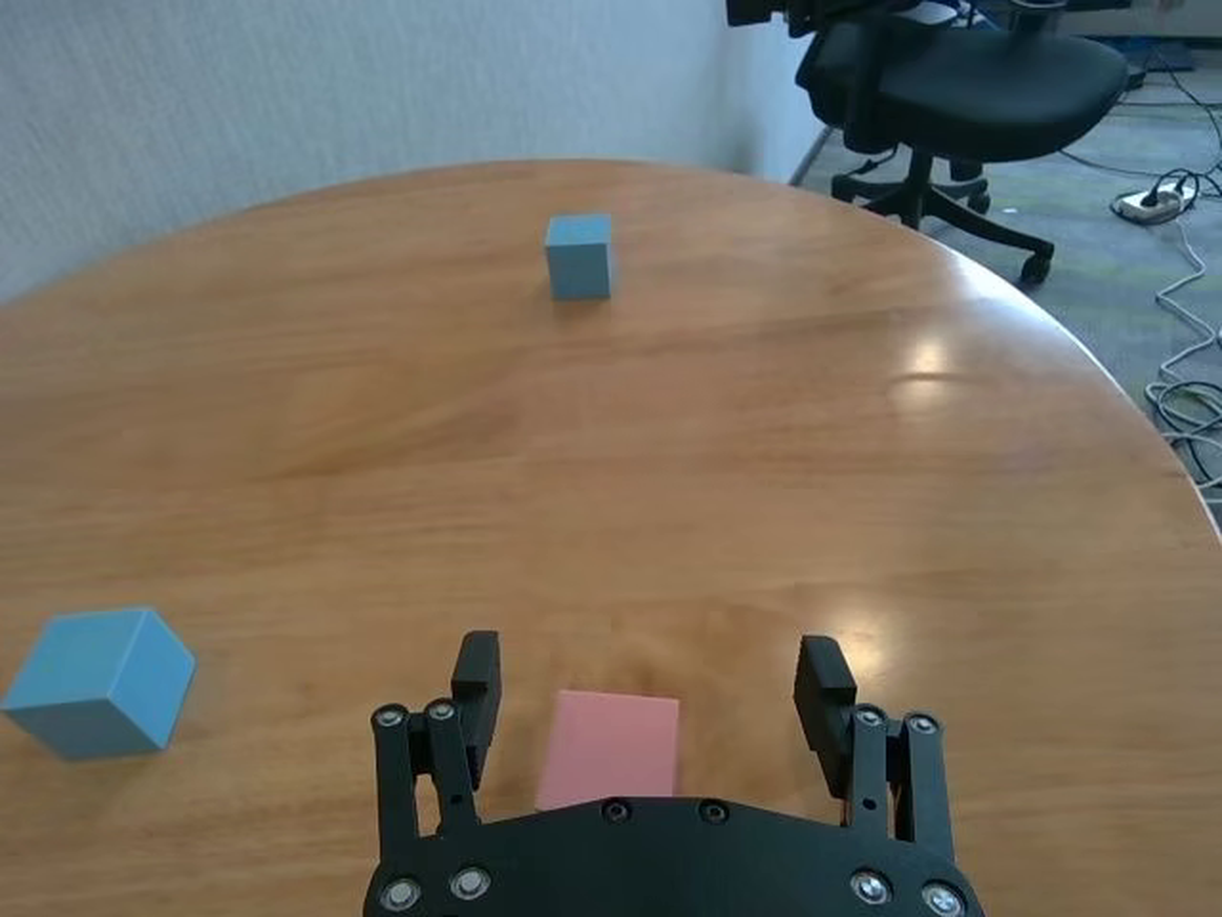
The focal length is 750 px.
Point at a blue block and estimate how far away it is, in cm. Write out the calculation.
Position in the image: (100, 686)
Edge pixels: (64, 757), (151, 607)
Size in the image = sqrt((151 - 64)**2 + (757 - 607)**2) = 173 px
Actual size ~ 4.8 cm
Depth = focal length * actual size / size in the image = 750 * 4.8 / 173 = 20.8 cm
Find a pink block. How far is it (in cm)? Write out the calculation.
Position in the image: (613, 746)
Edge pixels: (548, 749), (676, 753)
Size in the image = sqrt((676 - 548)**2 + (753 - 749)**2) = 128 px
Actual size ~ 2.9 cm
Depth = focal length * actual size / size in the image = 750 * 2.9 / 128 = 17.0 cm
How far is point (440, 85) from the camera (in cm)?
72.1
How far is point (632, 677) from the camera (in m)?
0.220
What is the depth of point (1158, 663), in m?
0.209
